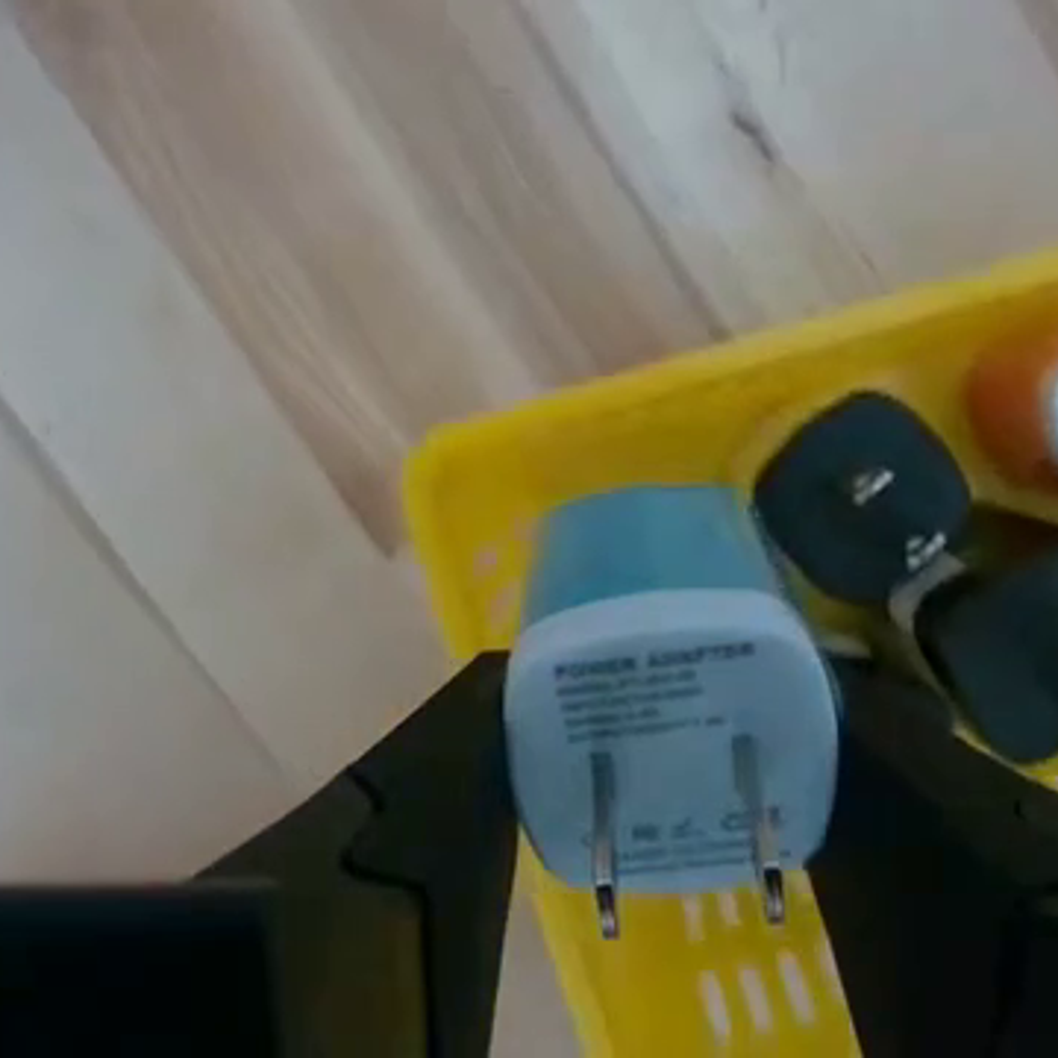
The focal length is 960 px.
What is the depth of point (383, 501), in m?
0.190
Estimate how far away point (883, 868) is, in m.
0.079
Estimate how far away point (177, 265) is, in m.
0.183
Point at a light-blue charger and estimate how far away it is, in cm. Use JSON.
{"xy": [668, 697], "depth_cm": 8.5}
